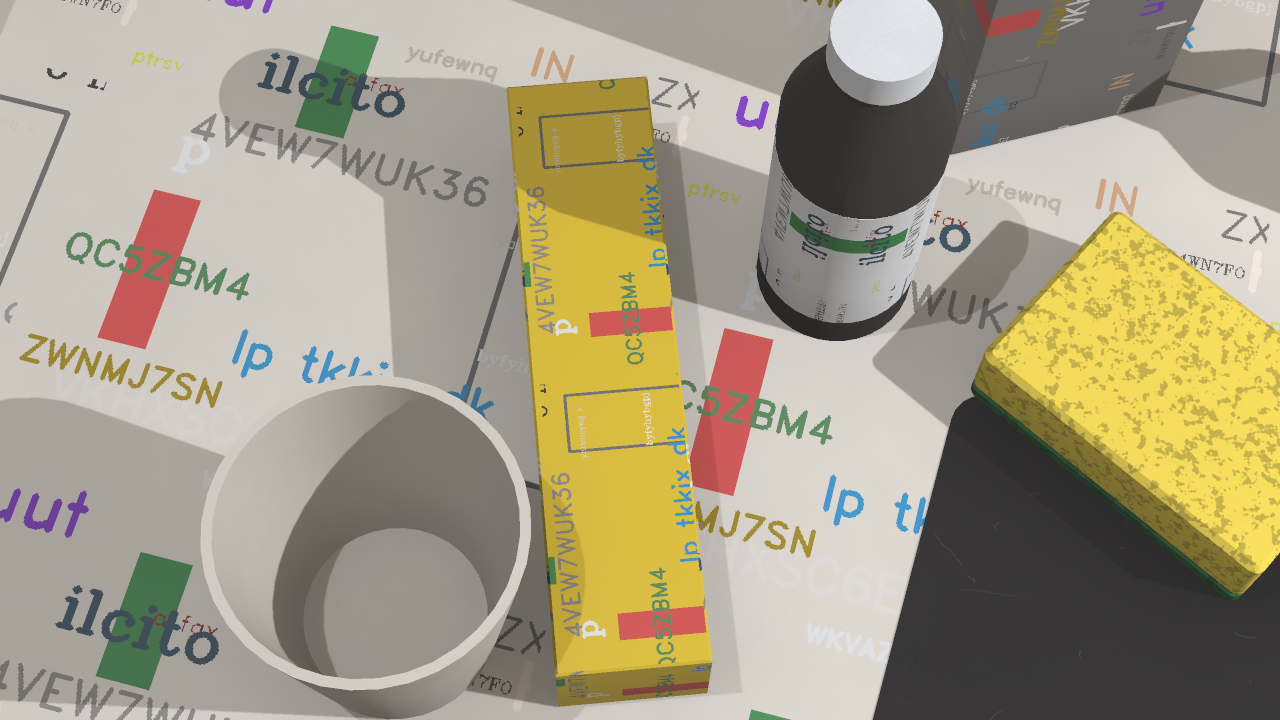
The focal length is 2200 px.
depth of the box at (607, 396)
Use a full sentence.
The box at (607, 396) is at a depth of 666mm.

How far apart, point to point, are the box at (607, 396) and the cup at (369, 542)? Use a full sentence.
Between the box at (607, 396) and the cup at (369, 542), the distance is 89mm.

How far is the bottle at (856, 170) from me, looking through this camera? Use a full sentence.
Seen from the camera, the bottle at (856, 170) lies at a depth of 612mm.

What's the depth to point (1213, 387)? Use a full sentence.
Seen from the camera, point (1213, 387) lies at a depth of 676mm.

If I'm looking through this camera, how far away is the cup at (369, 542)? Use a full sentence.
Seen from the camera, the cup at (369, 542) lies at a depth of 683mm.

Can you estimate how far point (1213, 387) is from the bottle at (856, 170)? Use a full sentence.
Point (1213, 387) lies at a distance from the bottle at (856, 170) of about 146mm.

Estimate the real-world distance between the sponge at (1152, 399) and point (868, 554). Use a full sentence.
A string stretched from the sponge at (1152, 399) to point (868, 554) would measure 99mm.

